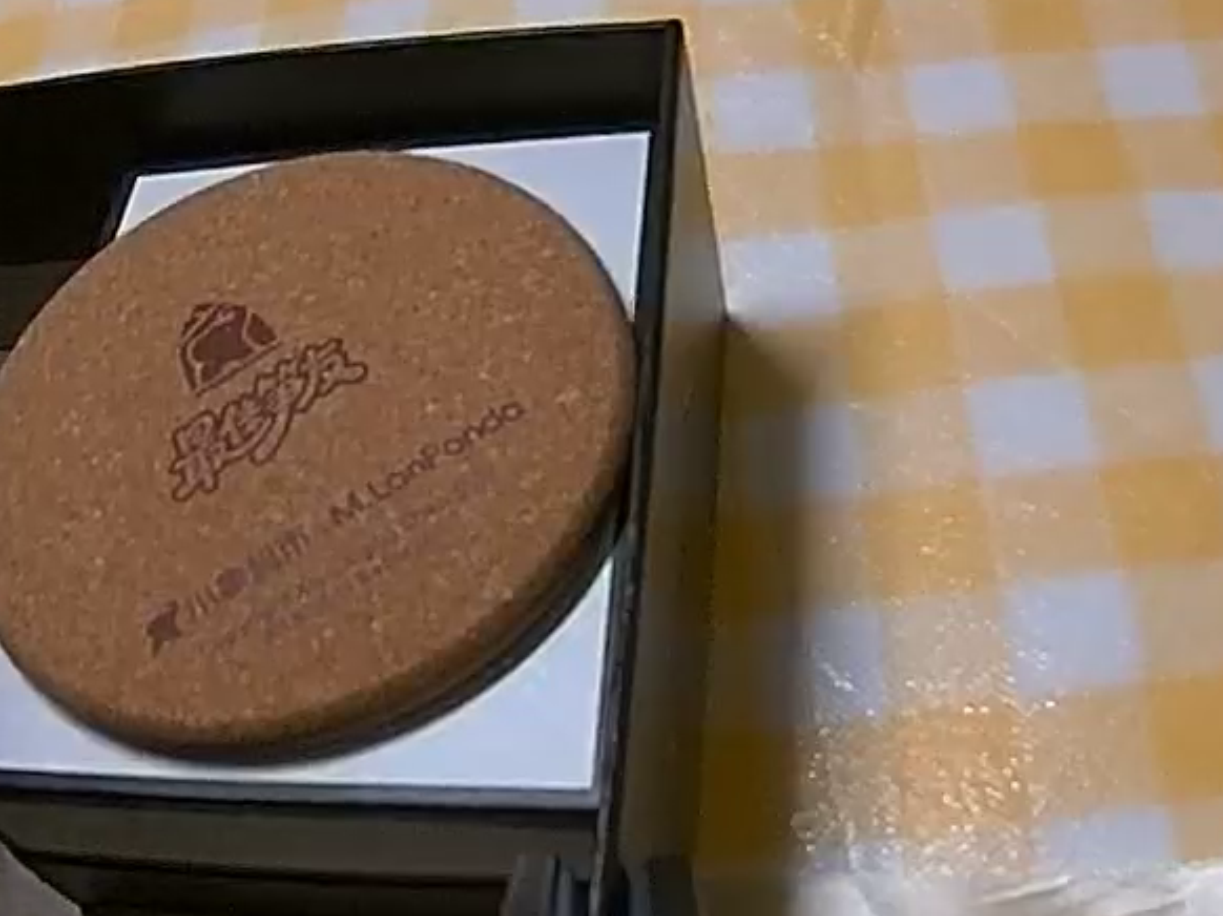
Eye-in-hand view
Q: Which edge of the photo, right or left, is the round pale-wood disc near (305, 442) farther from? Format: JSON
A: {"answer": "right"}
Q: Which way should I slide the crop box to centre the round pale-wood disc, right or left? Format: JSON
A: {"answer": "left"}
